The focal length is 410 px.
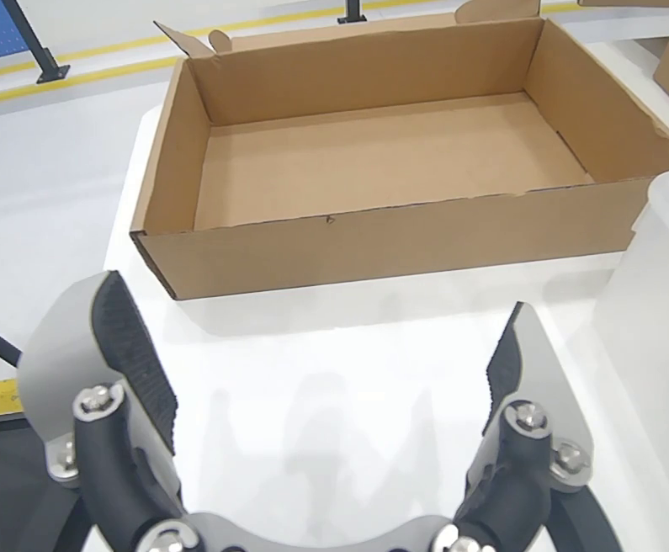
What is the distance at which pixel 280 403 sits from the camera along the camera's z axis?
22.1 cm

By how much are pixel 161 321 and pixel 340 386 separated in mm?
124

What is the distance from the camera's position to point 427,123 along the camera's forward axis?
374 mm

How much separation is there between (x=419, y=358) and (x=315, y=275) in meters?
0.08

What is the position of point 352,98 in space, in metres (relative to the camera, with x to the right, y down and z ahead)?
(0.016, -0.165, 0.381)

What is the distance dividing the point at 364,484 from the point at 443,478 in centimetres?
3.9

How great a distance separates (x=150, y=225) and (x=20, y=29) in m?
1.90

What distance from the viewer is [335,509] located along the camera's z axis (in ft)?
0.62

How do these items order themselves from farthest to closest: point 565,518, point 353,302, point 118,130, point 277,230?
point 118,130, point 353,302, point 277,230, point 565,518

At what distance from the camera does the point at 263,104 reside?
14.58 inches

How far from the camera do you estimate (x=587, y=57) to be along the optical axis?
0.31m

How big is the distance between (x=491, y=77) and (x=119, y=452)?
16.65 inches

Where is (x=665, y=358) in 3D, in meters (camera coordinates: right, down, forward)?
(0.153, 0.038, 0.191)

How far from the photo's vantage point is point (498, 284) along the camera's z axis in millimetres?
267

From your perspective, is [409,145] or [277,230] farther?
[409,145]

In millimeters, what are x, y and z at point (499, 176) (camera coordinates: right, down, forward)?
(129, -78, 328)

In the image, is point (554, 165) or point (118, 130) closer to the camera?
point (554, 165)

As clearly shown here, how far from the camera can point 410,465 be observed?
0.664 feet

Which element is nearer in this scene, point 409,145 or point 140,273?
point 140,273

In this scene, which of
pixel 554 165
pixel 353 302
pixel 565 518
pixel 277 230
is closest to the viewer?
pixel 565 518

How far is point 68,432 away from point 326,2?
210.8 cm

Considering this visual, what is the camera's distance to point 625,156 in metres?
0.28

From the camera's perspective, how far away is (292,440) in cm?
20.9
